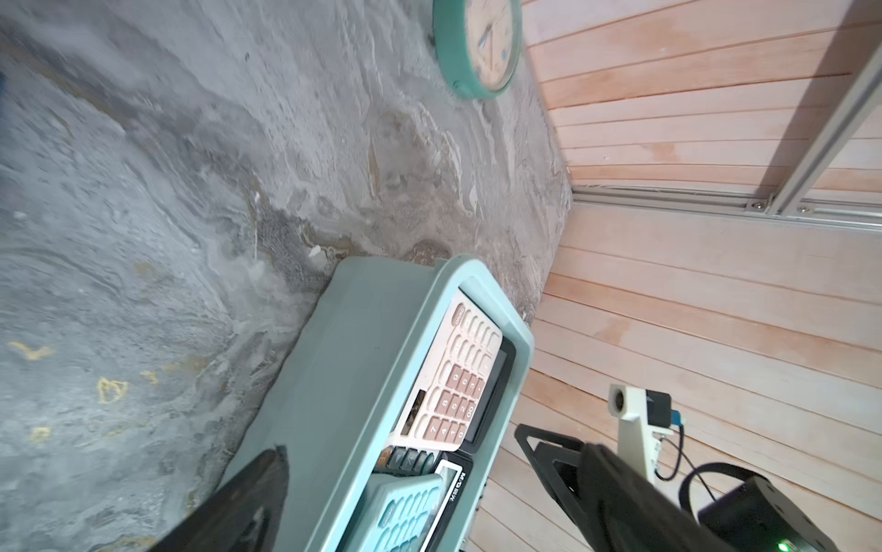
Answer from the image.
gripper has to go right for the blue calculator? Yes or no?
No.
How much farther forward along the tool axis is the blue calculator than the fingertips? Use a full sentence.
The axial distance from the jaws to the blue calculator is 6.1 centimeters.
